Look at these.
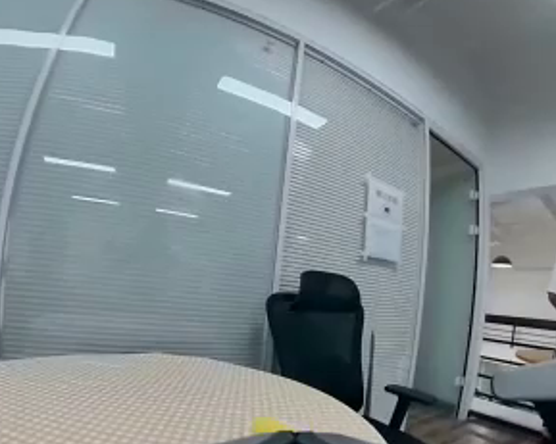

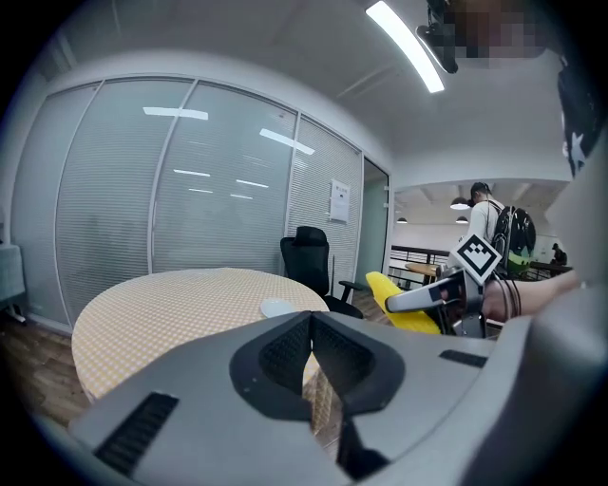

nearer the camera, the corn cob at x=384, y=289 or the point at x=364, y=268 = The corn cob at x=384, y=289.
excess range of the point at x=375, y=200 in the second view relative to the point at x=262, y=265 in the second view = 1.2 metres.
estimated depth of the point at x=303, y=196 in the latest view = 1.4 metres.
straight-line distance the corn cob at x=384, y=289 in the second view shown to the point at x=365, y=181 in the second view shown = 2.8 metres.
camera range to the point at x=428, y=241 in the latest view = 2.3 metres.
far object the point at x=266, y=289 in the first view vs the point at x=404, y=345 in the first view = The point at x=404, y=345 in the first view.
